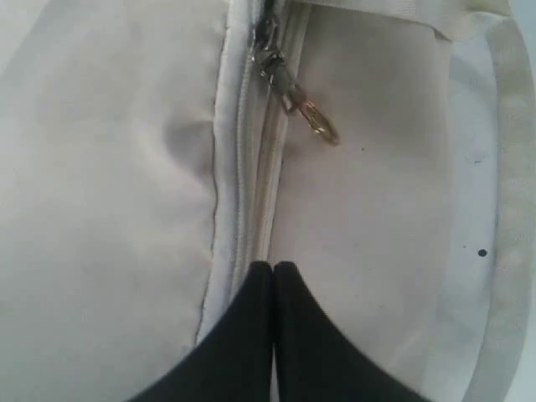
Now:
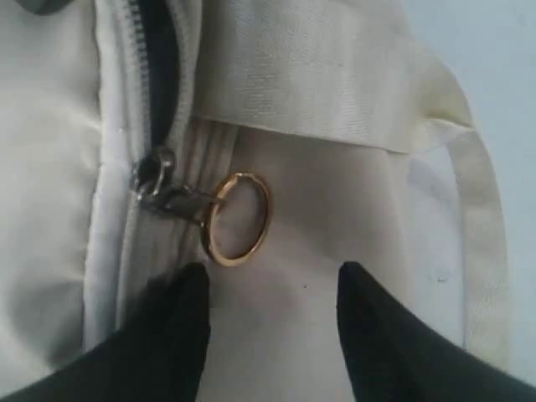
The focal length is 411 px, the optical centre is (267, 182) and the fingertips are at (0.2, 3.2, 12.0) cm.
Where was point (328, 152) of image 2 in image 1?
[385, 31]
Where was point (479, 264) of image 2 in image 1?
[512, 144]
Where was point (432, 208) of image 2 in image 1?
[471, 98]
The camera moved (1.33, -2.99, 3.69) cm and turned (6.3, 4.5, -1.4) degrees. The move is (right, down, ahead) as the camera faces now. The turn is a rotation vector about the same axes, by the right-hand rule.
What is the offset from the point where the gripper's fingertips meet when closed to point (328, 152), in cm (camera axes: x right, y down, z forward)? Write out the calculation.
In image 1: (385, 31)
Lens distortion: small
Corrected for the turn = (385, 31) rotated by (-6.3, -4.5, 1.4) degrees = (350, 85)
Disparity in y = 85 - 152 = -67 px
Pixels from centre = 85 - 182 = -97 px
Depth = (focal length * move down - pixels from centre * move ahead) / disparity = (411 * (-2.99) - (-97) * 3.69) / (-67) = (-1228.89 - (-357.93)) / (-67) = -870.96 / (-67) = 13.0 cm
Right of the camera = (x - centre x) * depth / focal length = (328 - 267) * 13.0 / 411 = 1.9 cm
Down from the camera = (y - centre y) * depth / focal length = (152 - 182) * 13.0 / 411 = -0.9 cm
From the fingertips = (right, down, depth) - fingertips = (1.9, -0.9, 13.0) - (0.2, 3.2, 12.0) = (1.7, -4.1, 1.0) cm
Between the fingers? no
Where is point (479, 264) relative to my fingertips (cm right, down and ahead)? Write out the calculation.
In image 1: (512, 144)
Lens distortion: small
Corrected for the turn = (512, 144) rotated by (-6.3, -4.5, 1.4) degrees = (470, 195)
Disparity in y = 195 - 264 = -69 px
Pixels from centre = 195 - 182 = 13 px
Depth = (focal length * move down - pixels from centre * move ahead) / disparity = (411 * (-2.99) - 13 * 3.69) / (-69) = (-1228.89 - 47.97) / (-69) = -1276.86 / (-69) = 18.5 cm
Right of the camera = (x - centre x) * depth / focal length = (479 - 267) * 18.5 / 411 = 9.5 cm
Down from the camera = (y - centre y) * depth / focal length = (264 - 182) * 18.5 / 411 = 3.7 cm
From the fingertips = (right, down, depth) - fingertips = (9.5, 3.7, 18.5) - (0.2, 3.2, 12.0) = (9.3, 0.5, 6.5) cm
Between the fingers? no
